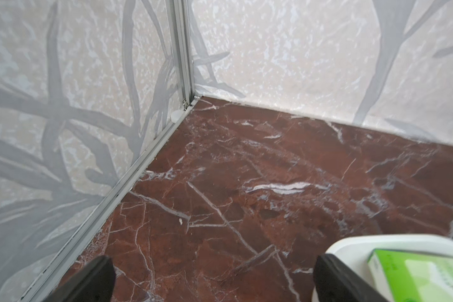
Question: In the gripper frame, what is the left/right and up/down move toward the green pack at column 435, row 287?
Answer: 18.5 centimeters right; 9.1 centimeters down.

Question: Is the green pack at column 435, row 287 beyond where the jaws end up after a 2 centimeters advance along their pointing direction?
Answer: Yep.

